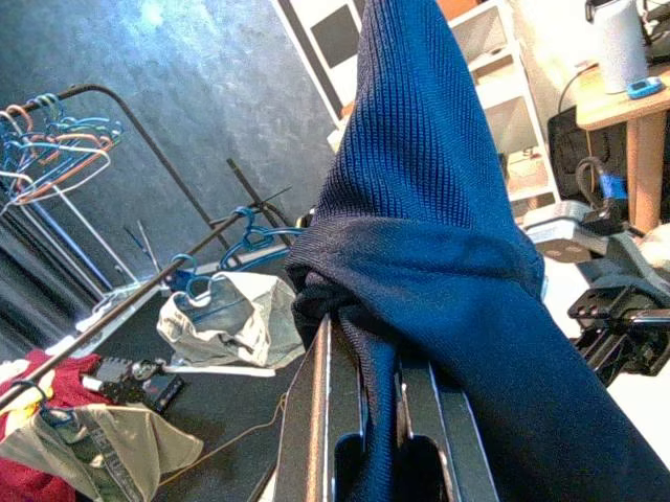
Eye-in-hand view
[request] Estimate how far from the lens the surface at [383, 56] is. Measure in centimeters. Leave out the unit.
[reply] 9.7
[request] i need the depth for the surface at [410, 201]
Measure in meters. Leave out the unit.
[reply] 0.092
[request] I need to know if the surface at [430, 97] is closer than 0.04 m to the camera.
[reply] no
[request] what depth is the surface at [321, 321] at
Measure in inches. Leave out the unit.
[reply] 3.3
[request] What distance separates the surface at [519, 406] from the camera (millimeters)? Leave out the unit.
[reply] 78
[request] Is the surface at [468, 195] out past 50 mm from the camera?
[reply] yes
